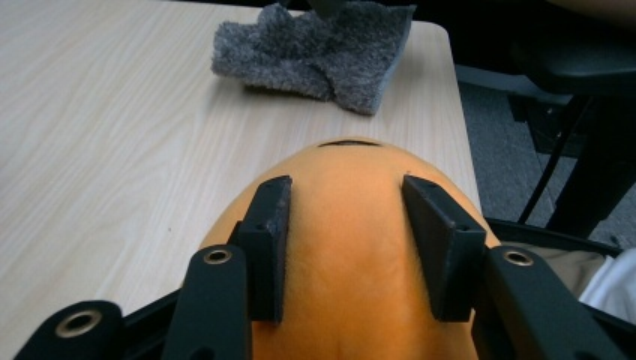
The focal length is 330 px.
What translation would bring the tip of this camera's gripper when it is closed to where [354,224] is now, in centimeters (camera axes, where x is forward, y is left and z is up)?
(-2.0, -0.1, -0.5)

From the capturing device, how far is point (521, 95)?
1361 millimetres

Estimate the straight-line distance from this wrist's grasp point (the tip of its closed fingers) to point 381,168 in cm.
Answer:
1.9

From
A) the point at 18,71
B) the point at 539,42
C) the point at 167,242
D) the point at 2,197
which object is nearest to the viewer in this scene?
the point at 167,242

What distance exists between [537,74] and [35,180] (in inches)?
15.97

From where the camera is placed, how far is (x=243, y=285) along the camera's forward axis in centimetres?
6.1

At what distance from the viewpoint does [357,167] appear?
4.68 inches

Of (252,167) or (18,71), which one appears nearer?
(252,167)

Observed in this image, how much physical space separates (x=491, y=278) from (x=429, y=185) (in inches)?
1.35

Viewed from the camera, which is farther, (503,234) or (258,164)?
(503,234)

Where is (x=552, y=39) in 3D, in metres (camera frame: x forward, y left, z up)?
(0.285, -0.207, 0.124)

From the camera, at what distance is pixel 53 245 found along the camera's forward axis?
0.671 feet

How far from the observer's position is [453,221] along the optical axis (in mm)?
75

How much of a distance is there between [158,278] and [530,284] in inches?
7.55

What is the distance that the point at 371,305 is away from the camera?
0.271ft

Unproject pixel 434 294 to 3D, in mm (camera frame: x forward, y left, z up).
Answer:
(80, -28, -28)

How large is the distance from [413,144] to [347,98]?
0.068 meters

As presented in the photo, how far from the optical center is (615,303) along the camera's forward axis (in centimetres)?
26.8

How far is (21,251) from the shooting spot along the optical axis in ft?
0.663

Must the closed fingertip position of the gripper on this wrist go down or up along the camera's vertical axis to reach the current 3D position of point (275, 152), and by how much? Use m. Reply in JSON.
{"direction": "up", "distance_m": 0.029}

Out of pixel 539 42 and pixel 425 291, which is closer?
pixel 425 291

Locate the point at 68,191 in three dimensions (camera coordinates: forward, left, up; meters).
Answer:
(0.231, 0.179, -0.008)

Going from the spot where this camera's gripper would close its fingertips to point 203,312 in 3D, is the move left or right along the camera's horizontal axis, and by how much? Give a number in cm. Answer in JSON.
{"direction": "left", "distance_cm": 2.9}

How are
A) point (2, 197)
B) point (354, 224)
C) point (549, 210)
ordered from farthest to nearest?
point (549, 210), point (2, 197), point (354, 224)

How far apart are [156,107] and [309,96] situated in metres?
0.138

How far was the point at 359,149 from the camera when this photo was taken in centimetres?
14.0

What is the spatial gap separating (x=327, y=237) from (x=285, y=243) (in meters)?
0.012
